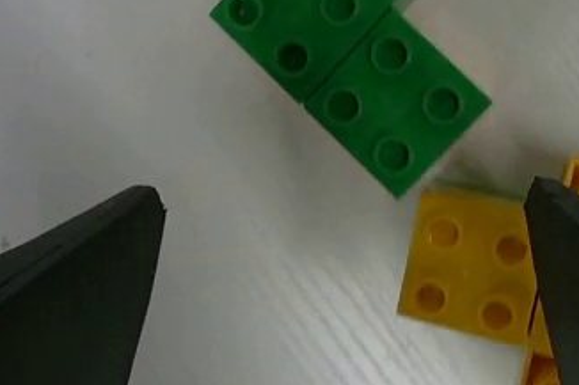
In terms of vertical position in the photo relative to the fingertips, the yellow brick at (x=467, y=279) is further down.
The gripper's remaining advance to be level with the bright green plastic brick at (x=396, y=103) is 2.1 cm.
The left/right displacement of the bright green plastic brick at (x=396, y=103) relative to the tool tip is 1.2 cm to the right.
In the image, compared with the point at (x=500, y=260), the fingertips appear higher.
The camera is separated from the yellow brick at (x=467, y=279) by 16.6 cm.
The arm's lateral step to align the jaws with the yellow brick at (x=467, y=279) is 2.9 cm to the right.
